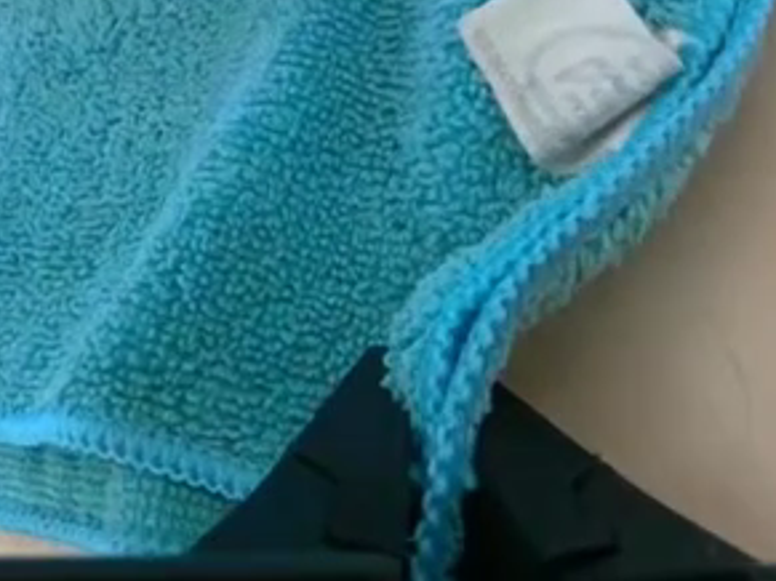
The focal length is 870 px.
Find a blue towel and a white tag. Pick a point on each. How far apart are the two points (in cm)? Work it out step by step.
Blue towel: pixel (137, 174), depth ≈ 14.8 cm
White tag: pixel (564, 46), depth ≈ 10.7 cm
Difference in the image plane ≈ 6.4 cm
Depth difference = 14.8 - 10.7 = 4.1 cm
Total distance = √(difference in the image plane² + depth difference²) = √(6.4² + 4.1²) = 7.6 cm
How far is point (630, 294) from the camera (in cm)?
10.6
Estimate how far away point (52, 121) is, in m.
0.16
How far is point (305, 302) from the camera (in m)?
0.12
